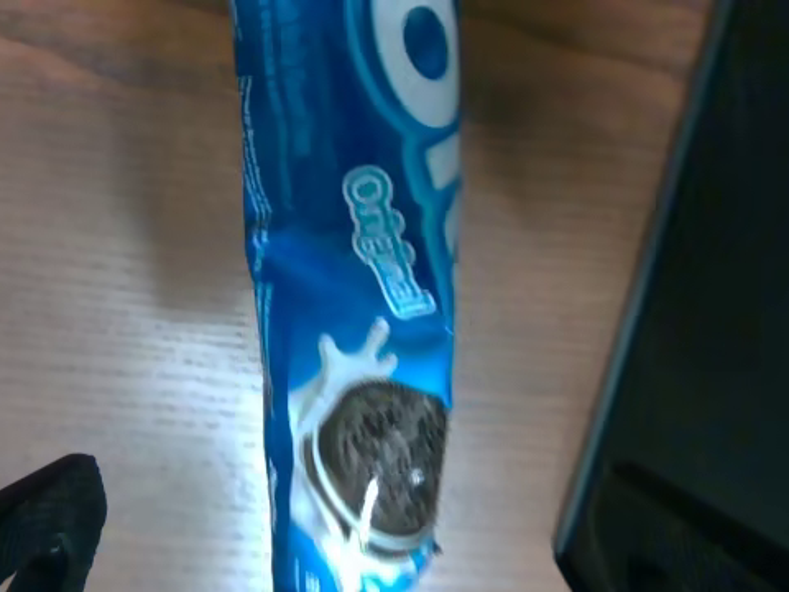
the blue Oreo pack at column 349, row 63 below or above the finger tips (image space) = above
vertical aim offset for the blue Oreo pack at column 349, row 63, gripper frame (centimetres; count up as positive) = 6.8
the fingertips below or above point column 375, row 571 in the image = above
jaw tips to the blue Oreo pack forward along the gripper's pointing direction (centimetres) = 2.8
